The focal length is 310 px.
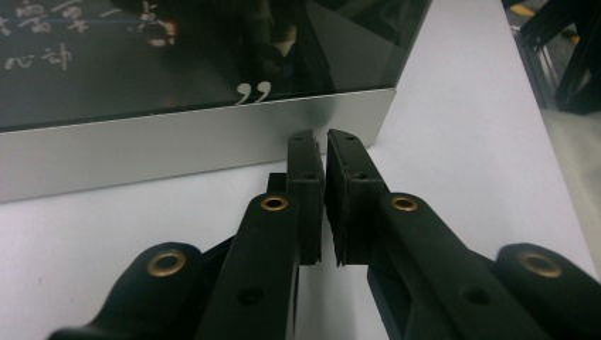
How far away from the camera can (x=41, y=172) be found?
118 millimetres

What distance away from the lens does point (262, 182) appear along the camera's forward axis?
5.97 inches

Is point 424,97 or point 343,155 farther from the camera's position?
point 424,97

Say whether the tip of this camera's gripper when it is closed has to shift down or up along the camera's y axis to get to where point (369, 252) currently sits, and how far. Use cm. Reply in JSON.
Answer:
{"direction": "down", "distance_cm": 2.8}

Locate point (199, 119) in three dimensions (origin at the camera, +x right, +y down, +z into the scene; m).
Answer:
(-0.041, -0.021, 0.125)

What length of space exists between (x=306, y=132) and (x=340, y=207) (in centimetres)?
5.1

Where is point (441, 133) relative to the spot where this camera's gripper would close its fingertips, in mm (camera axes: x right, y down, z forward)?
(74, -16, 64)

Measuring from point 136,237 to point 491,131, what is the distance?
19.4 centimetres

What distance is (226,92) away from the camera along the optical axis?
0.117 meters

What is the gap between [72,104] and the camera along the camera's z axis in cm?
10.8

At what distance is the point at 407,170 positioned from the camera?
160mm

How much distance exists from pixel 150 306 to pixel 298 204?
0.039m

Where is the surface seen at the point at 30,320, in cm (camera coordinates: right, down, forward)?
(-10.6, 5.9, 12.0)

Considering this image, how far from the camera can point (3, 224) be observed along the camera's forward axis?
13.4 centimetres

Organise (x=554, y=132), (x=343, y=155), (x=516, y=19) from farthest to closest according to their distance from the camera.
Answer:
1. (x=516, y=19)
2. (x=554, y=132)
3. (x=343, y=155)

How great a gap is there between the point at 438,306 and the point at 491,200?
131 mm

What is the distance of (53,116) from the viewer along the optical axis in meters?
0.110

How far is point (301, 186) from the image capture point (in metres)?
0.086

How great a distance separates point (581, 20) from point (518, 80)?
4.012 ft

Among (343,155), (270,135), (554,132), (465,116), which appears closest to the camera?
(343,155)

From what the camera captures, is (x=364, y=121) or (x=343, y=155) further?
(x=364, y=121)

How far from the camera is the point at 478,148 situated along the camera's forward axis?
170 millimetres

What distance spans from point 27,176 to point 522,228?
220 mm

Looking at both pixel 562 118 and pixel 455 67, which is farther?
pixel 562 118

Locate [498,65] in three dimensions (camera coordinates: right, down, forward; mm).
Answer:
(128, -68, 199)

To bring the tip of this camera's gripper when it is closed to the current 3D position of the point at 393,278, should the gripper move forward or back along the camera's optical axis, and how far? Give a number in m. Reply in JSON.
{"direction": "back", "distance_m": 0.034}

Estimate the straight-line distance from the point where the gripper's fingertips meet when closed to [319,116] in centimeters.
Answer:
2.8
